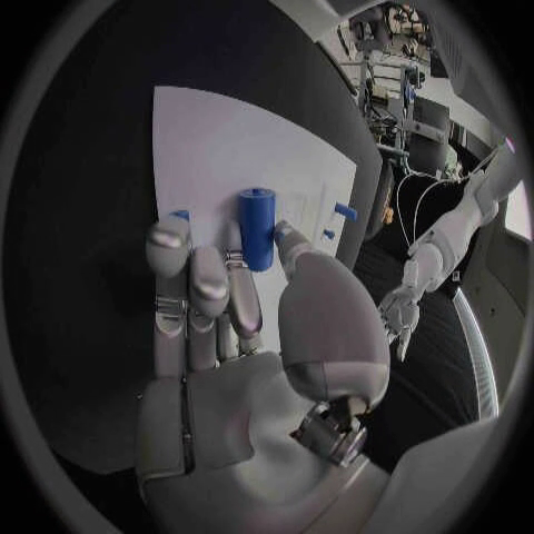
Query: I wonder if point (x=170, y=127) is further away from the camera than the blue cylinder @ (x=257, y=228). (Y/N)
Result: N
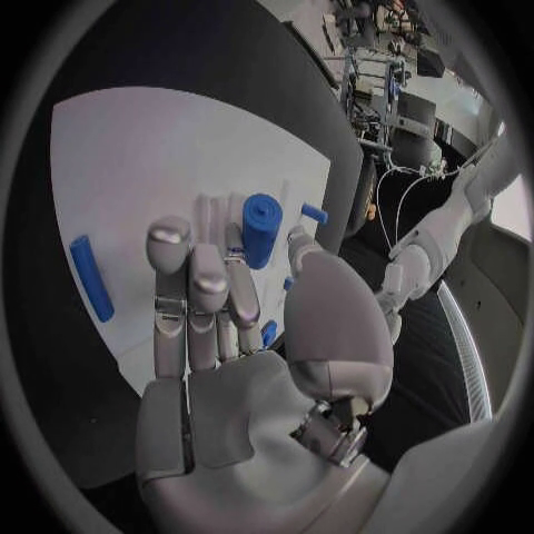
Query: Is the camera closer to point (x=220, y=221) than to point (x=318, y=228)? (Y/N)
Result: Y
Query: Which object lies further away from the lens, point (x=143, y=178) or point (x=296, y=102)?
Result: point (x=296, y=102)
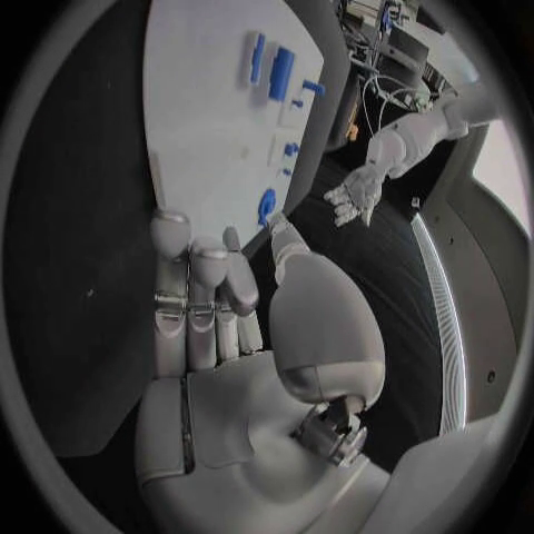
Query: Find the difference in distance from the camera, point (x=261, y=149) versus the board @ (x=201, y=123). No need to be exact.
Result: 4 inches
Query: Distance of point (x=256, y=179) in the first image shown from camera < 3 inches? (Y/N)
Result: N
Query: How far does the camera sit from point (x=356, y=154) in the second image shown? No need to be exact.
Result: 16 inches
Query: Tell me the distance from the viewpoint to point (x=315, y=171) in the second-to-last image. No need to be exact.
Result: 9 inches
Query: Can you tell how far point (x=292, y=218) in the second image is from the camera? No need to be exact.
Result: 9 inches
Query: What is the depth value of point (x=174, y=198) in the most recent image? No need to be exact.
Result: 6 inches
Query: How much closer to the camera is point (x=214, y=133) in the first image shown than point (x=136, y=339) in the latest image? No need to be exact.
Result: 3 inches
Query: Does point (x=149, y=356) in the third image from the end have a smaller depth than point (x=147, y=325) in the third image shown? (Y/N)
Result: Y
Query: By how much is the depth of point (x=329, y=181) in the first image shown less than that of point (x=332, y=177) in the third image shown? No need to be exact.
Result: 67 inches
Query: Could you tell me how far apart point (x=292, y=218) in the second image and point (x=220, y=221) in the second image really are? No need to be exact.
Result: 5 inches
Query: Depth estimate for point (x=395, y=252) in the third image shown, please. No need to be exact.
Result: 52 inches
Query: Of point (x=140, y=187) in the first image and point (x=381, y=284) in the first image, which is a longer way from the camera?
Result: point (x=381, y=284) in the first image
